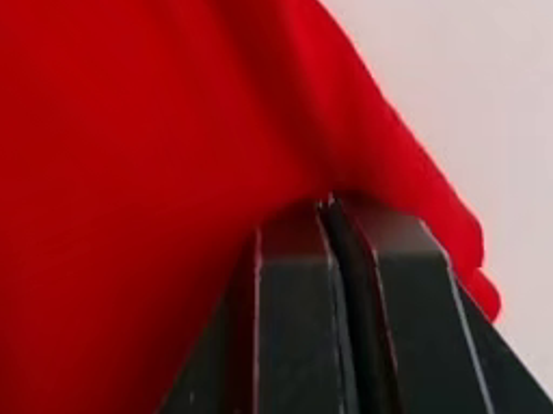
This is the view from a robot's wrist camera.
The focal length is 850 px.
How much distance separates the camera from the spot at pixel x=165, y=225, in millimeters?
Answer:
92
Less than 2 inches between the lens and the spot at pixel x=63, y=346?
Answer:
no
